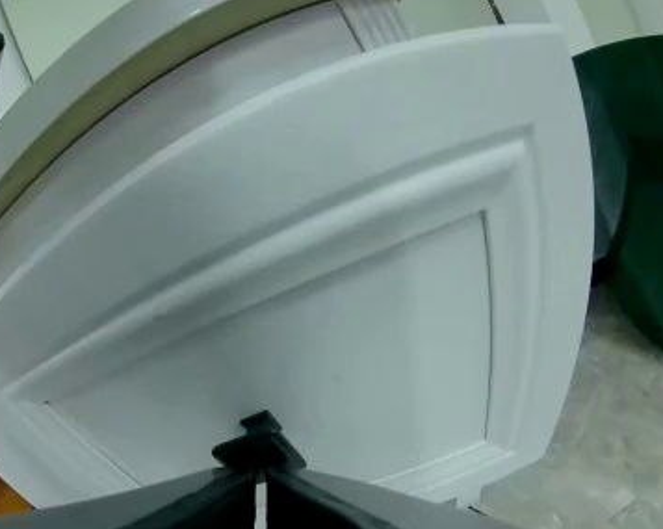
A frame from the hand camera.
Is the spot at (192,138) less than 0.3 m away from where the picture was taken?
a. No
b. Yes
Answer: b. Yes
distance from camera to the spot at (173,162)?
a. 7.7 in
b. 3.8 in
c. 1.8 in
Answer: a. 7.7 in
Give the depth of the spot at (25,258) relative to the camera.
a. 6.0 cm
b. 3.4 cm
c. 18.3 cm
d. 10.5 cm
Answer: c. 18.3 cm
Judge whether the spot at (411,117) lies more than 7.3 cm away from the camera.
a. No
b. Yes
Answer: b. Yes
